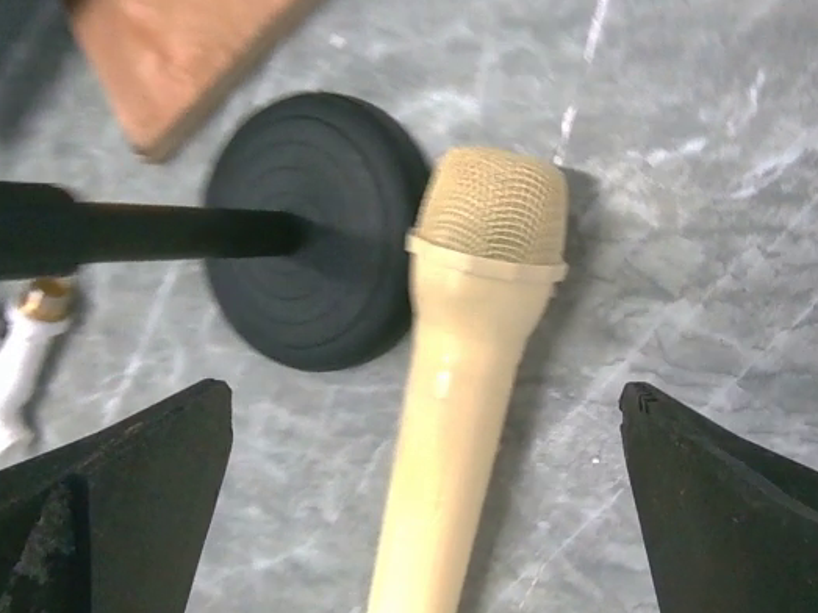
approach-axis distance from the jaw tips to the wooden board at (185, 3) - 0.197 metres
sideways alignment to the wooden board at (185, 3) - 0.105 metres to the left
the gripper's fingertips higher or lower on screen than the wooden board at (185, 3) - lower
